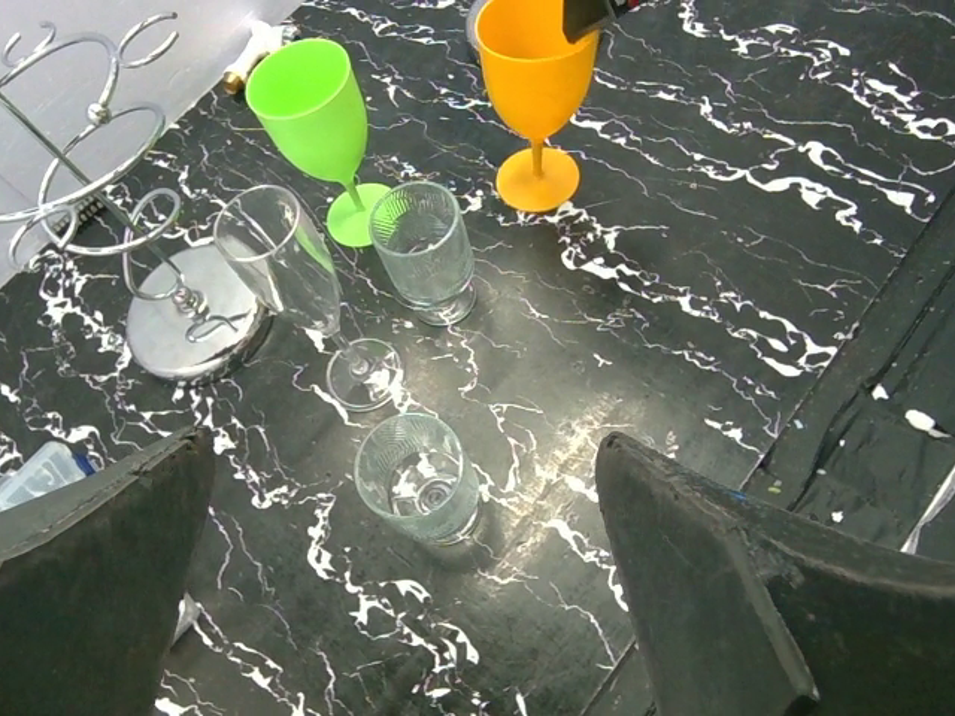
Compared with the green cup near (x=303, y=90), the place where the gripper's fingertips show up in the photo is lower.
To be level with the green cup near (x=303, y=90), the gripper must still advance 411 mm.
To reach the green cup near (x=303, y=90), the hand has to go left.
